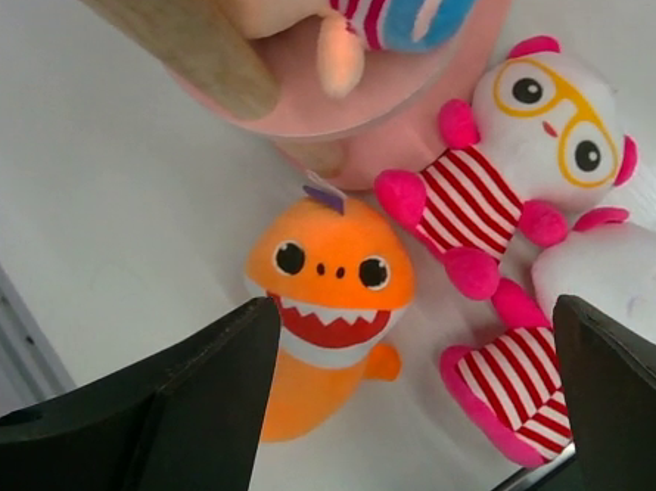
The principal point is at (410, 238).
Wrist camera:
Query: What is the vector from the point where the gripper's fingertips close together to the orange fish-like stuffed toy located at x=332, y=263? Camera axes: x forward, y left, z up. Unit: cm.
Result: (23.3, 5.2, 0.3)
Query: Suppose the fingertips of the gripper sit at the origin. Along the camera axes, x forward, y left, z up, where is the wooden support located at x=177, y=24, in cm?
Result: (4.6, 8.0, 9.2)
